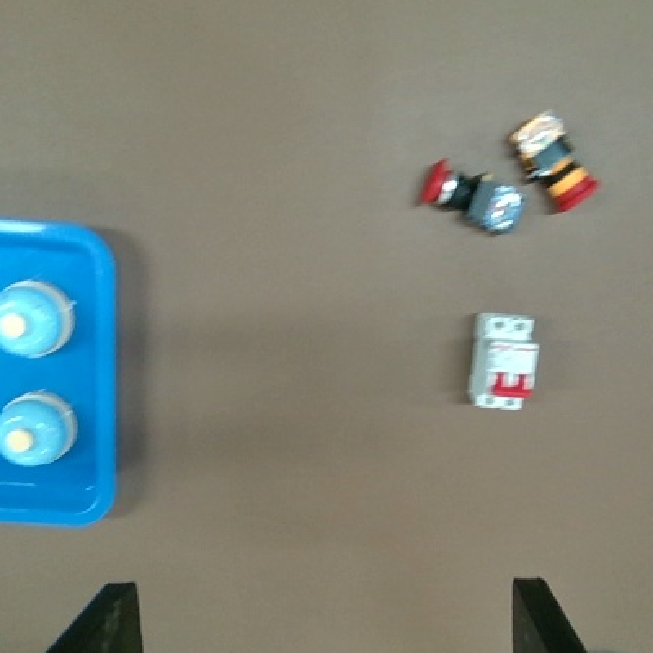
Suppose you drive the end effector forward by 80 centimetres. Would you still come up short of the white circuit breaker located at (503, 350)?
no

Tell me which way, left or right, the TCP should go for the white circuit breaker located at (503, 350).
right

